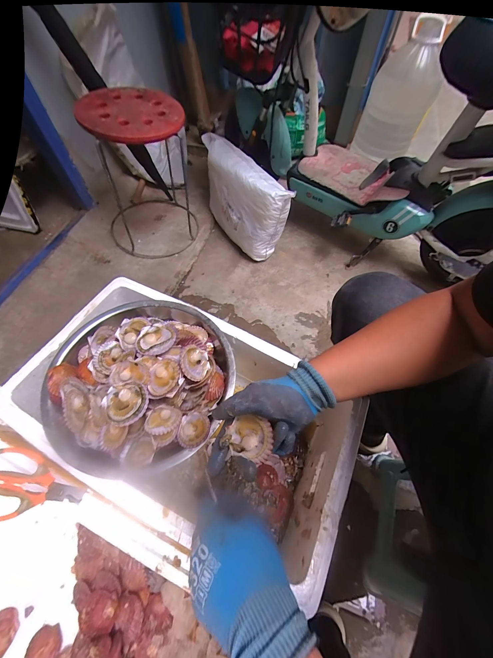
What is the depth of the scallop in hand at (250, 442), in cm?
35.0
